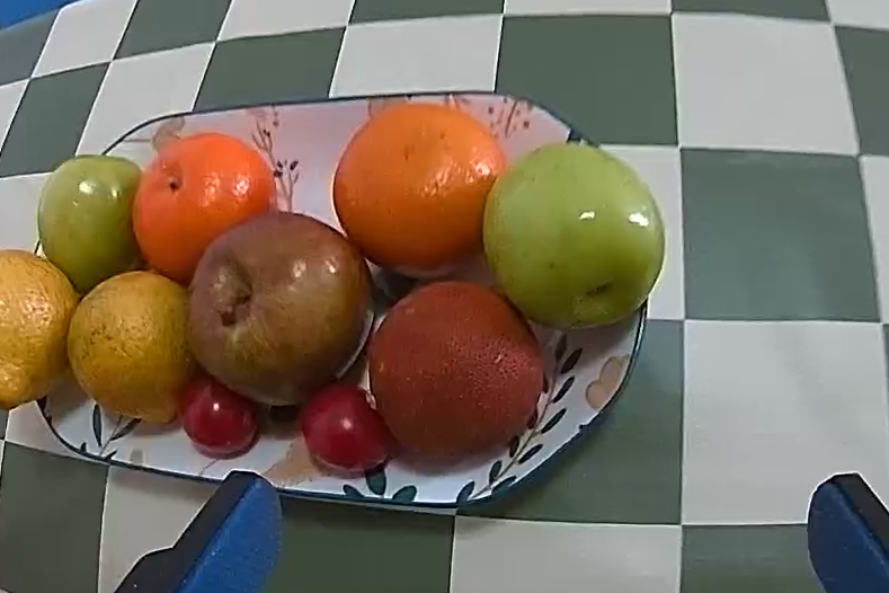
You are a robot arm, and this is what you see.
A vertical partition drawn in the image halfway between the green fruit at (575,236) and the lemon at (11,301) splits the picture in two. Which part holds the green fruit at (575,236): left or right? Right
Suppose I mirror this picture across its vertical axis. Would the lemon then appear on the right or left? Right
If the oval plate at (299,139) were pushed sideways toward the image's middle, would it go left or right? Right
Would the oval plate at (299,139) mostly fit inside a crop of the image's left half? Yes
